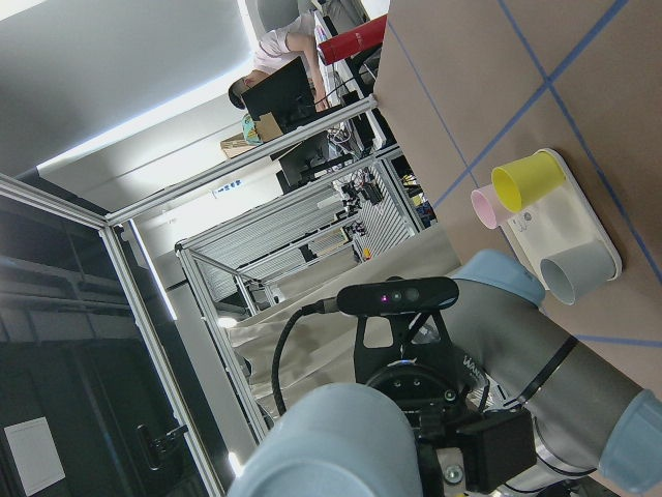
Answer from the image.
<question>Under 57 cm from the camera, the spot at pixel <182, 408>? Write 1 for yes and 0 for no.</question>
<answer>0</answer>
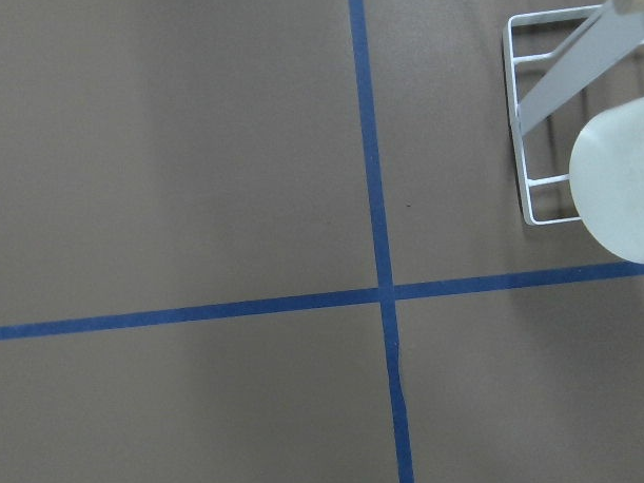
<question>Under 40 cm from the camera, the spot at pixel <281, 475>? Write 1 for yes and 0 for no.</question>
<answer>1</answer>
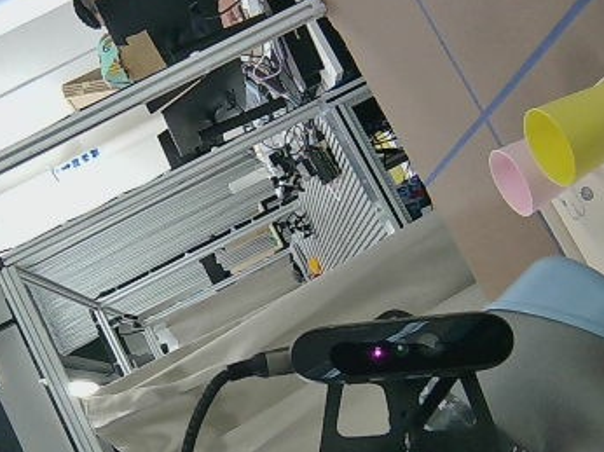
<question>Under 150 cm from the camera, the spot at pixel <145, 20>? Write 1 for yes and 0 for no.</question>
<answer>0</answer>
